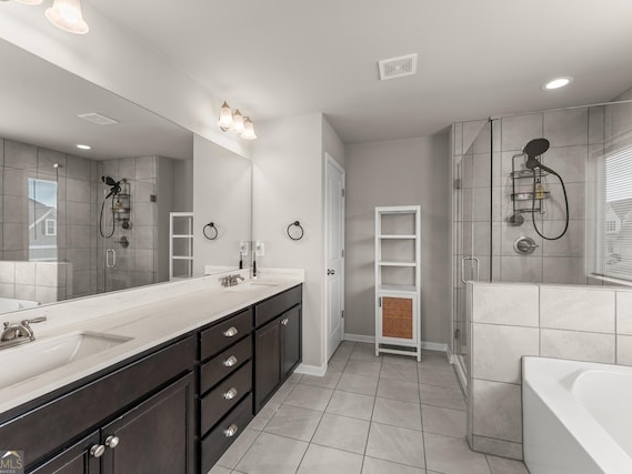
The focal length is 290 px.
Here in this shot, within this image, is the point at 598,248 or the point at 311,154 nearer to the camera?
the point at 598,248

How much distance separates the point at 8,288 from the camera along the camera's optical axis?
1.17 meters

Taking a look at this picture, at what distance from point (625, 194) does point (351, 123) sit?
2.08 meters

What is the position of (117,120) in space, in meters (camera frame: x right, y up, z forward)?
(-1.11, 0.65, 1.59)

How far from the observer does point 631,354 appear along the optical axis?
1591 millimetres

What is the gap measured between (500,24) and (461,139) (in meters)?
1.45

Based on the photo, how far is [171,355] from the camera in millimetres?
1235

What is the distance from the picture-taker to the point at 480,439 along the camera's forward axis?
178 centimetres

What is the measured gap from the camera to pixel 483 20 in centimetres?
159

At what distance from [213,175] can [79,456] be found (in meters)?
1.86

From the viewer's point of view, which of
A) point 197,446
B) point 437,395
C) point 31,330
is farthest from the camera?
point 437,395

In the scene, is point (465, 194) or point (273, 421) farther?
point (465, 194)

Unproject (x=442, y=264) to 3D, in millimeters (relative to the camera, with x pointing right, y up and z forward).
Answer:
(1408, -310, 3302)

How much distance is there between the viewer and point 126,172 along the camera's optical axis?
1.63 metres

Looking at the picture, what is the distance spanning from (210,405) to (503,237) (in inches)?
78.9

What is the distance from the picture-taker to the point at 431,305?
3338mm

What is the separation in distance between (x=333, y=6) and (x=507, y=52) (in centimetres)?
117

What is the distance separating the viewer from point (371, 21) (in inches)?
62.3

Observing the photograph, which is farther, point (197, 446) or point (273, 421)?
point (273, 421)

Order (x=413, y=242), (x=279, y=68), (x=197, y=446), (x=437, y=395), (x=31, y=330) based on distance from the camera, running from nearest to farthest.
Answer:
1. (x=31, y=330)
2. (x=197, y=446)
3. (x=279, y=68)
4. (x=437, y=395)
5. (x=413, y=242)

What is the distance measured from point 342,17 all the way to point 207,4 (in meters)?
0.69

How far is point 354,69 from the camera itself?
2.02 meters

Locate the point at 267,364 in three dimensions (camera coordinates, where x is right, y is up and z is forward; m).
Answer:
(-0.35, -0.90, 2.05)
